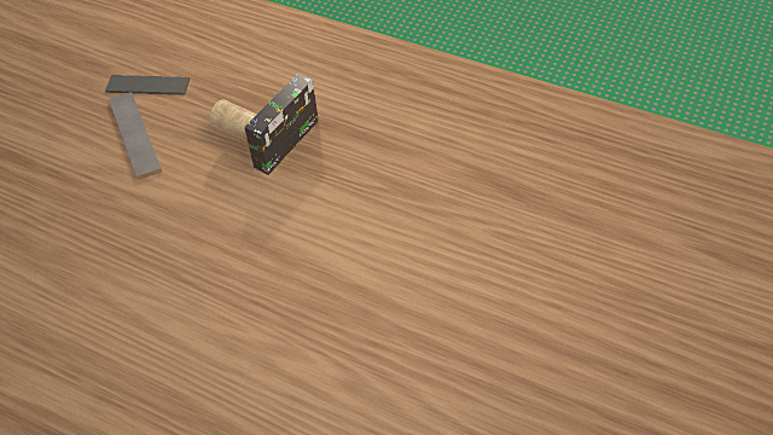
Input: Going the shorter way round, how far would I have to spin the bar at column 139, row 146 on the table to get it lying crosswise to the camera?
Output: 66°
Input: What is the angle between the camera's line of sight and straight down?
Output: 38°
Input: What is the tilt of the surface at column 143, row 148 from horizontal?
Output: 0°
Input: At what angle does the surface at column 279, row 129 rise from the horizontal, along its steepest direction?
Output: 90°
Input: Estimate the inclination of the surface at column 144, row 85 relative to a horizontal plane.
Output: 1°
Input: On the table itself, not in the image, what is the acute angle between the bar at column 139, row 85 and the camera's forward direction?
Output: 83°
